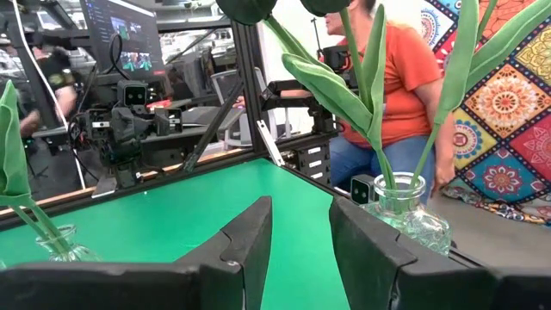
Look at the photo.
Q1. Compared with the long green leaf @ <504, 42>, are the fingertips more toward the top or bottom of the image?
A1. bottom

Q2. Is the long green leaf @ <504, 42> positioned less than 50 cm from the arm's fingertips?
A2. yes

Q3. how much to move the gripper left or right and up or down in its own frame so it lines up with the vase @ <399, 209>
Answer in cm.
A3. right: 10.7 cm; down: 8.4 cm

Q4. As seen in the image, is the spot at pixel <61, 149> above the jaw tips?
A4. yes

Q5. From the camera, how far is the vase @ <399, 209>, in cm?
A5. approximately 26.9 cm

